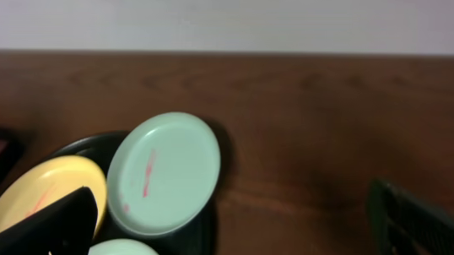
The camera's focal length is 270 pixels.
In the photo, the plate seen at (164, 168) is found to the left of the gripper.
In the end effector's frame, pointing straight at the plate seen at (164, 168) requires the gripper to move down.
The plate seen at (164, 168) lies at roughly 0.428 m from the camera.
